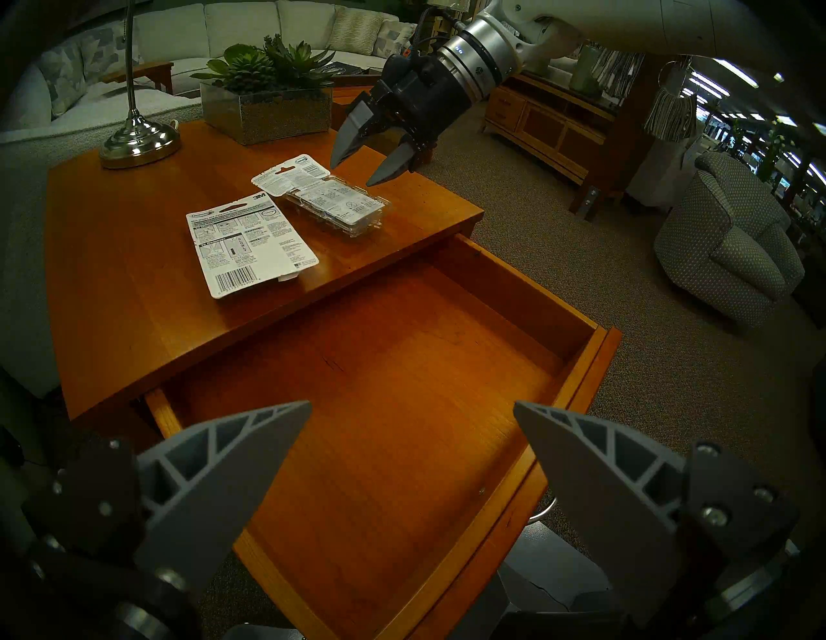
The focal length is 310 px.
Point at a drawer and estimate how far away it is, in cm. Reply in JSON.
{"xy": [506, 107], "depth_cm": 283.2}
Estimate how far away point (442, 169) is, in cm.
222.6
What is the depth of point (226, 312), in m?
0.269
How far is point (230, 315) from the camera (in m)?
0.268
